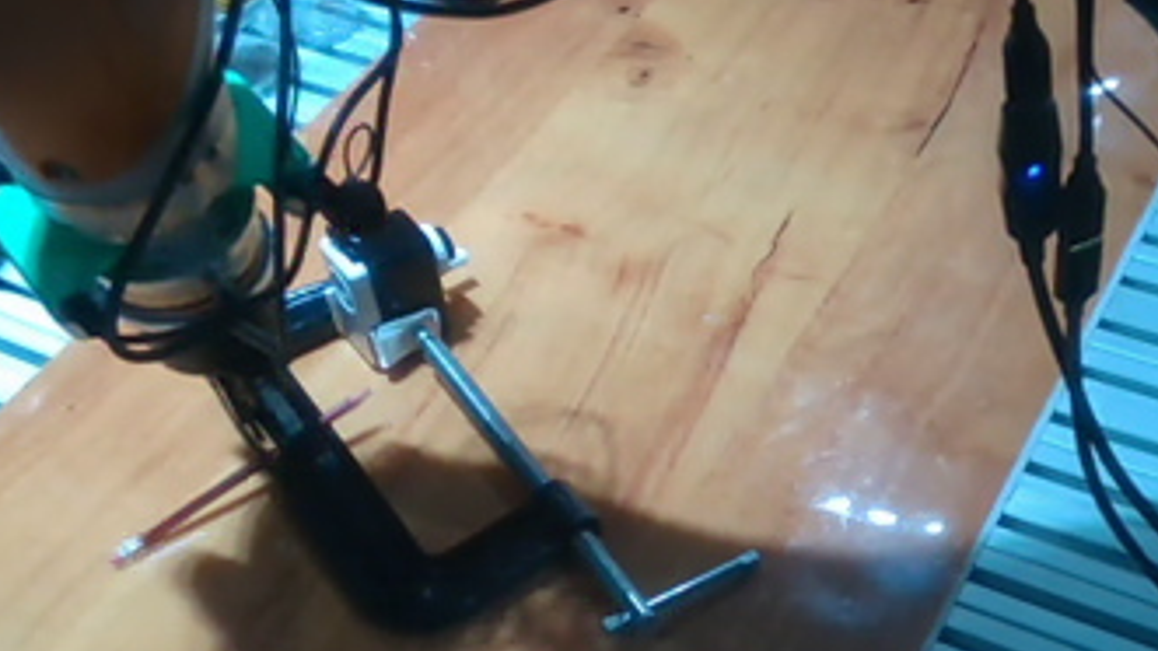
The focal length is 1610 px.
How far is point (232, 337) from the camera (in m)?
0.820
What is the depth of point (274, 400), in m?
0.859
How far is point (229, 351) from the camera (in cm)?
82.6
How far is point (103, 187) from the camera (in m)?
0.691
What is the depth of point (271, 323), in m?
0.837
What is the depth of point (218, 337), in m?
0.814
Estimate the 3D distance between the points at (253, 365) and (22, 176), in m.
0.175
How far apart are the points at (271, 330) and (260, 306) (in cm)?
2.0
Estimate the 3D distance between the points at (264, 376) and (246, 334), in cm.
3.8
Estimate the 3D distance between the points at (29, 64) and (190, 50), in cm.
7.0
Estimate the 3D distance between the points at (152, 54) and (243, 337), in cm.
21.1
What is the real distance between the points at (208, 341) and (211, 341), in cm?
0.2
